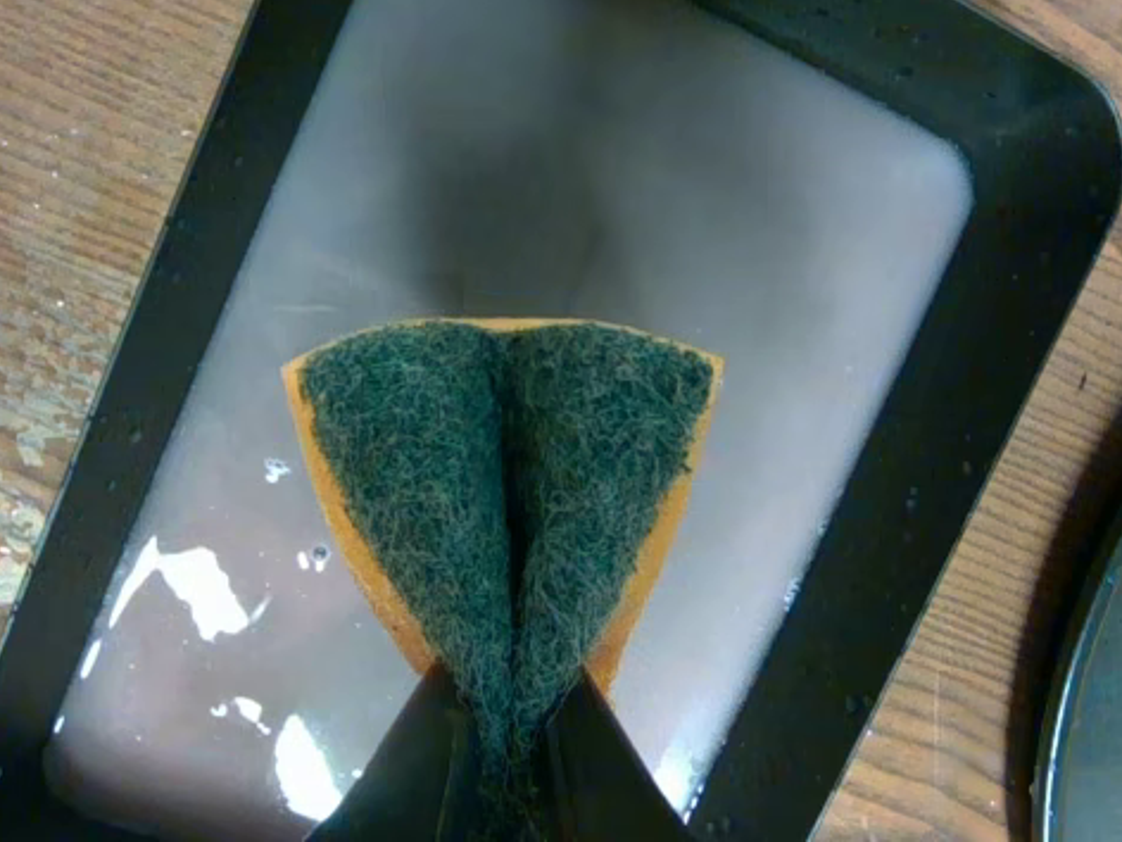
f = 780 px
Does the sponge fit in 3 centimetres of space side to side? No
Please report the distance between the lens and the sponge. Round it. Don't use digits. Ten centimetres
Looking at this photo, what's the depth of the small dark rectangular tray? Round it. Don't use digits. Eighteen centimetres
